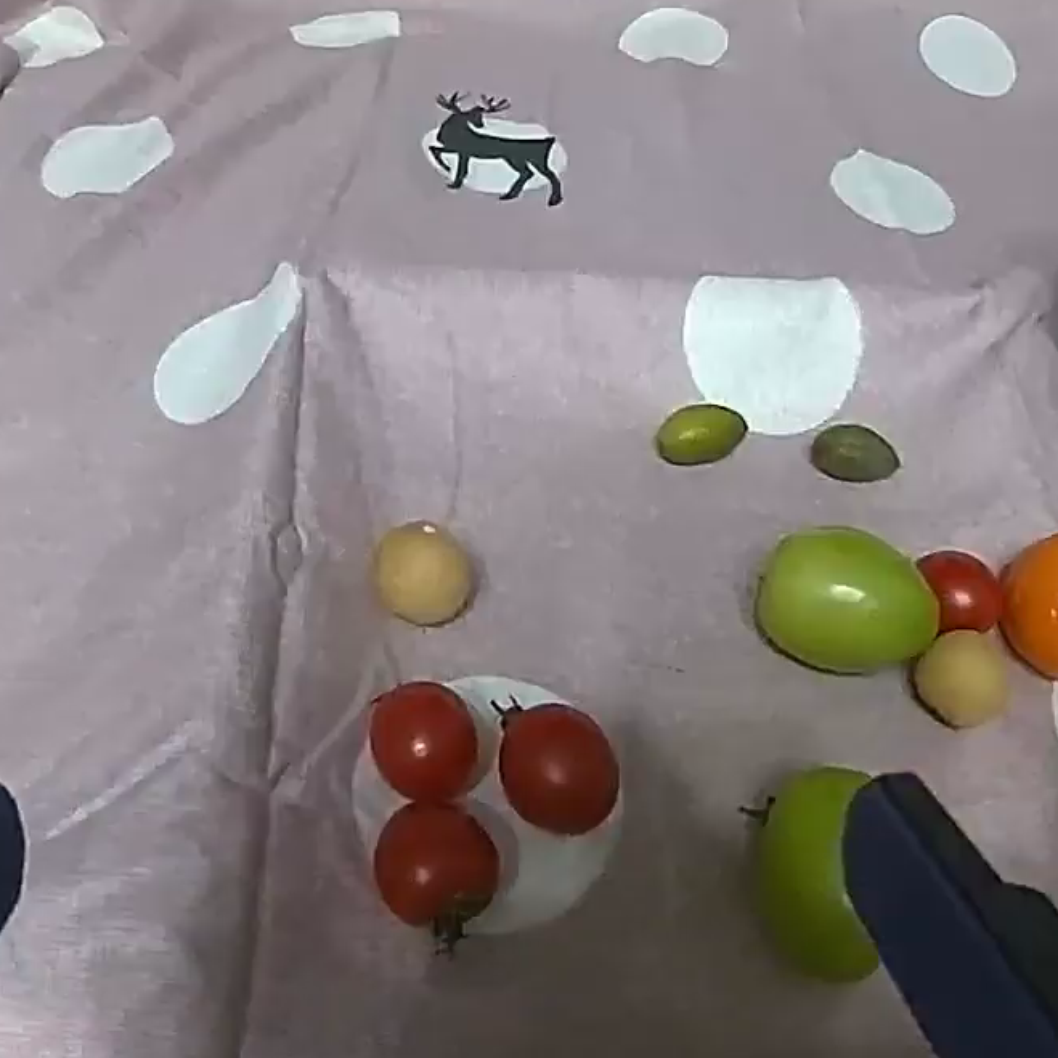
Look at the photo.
The estimated width of the small red tomato at (562, 774) is 0.028 meters.
